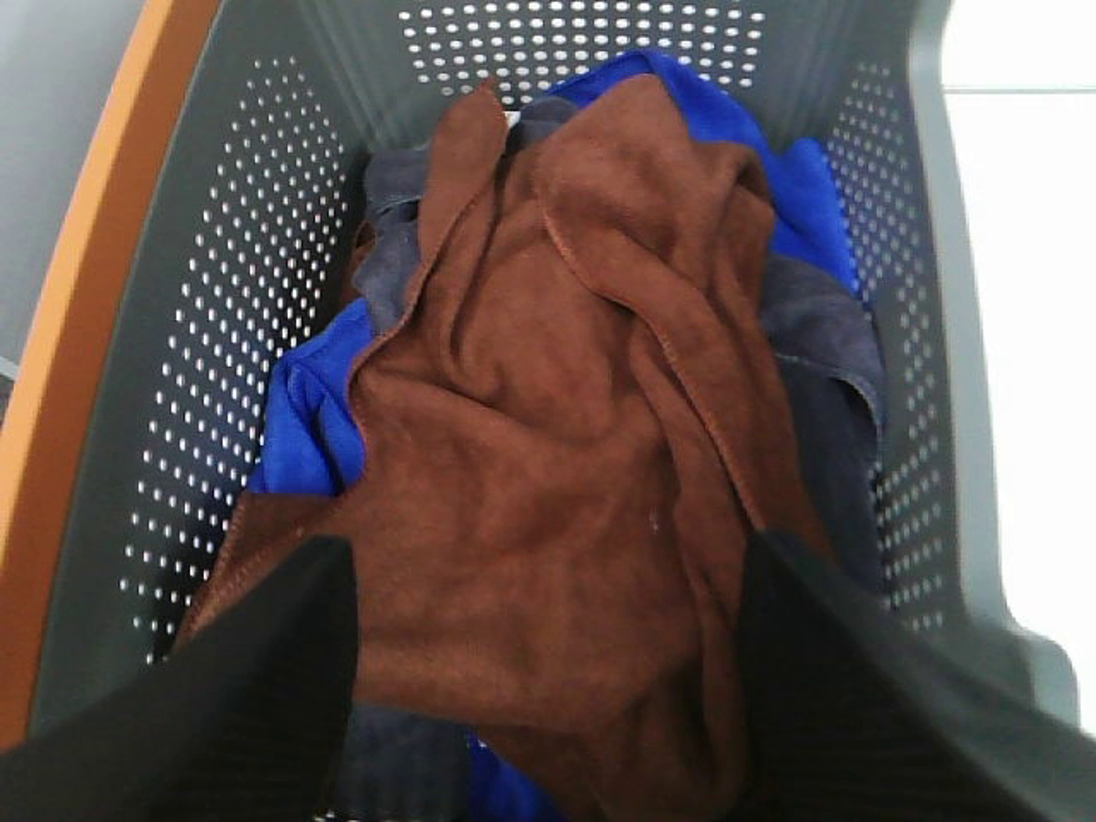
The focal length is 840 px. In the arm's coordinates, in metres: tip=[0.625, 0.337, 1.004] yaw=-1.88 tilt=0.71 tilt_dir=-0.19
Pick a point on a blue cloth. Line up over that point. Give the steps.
Blue cloth: at (809, 235)
Spot straight below the gripper: (579, 637)
Error right in the image ≈ 0.095 m
Error up in the image ≈ 0.168 m
Image right, in the arm's axes = (cos(yaw), sin(yaw)) = (cos(-1.88), sin(-1.88)) = (-0.304, -0.953)
Image up, in the arm's axes = (-sin(yaw), cos(yaw)) = (0.953, -0.304)
Move = error right * image right + error up * image up = 0.095 * (-0.304, -0.953) + 0.168 * (0.953, -0.304) = (0.131, -0.142) m
New position = tip + move = (0.625, 0.337) + (0.131, -0.142) = (0.756, 0.195) m
Distance to move = sqrt(0.131^2 + (-0.142)^2) = 0.193 m
Lined up already (within 0.02 m)? 0.193 >= 0.02, so no
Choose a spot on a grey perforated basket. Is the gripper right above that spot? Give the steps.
Grey perforated basket: at (302, 84)
Spot straight below the gripper: (579, 637)
Error right in the image ≈ -0.124 m
Error up in the image ≈ 0.235 m
Image right, in the arm's axes = (cos(yaw), sin(yaw)) = (cos(-1.88), sin(-1.88)) = (-0.304, -0.953)
Image up, in the arm's axes = (-sin(yaw), cos(yaw)) = (0.953, -0.304)
Move = error right * image right + error up * image up = -0.124 * (-0.304, -0.953) + 0.235 * (0.953, -0.304) = (0.262, 0.047) m
New position = tip + move = (0.625, 0.337) + (0.262, 0.047) = (0.887, 0.384) m
Distance to move = sqrt(0.262^2 + 0.047^2) = 0.266 m
Lined up (within 0.02 m)? 0.266 >= 0.02, so no
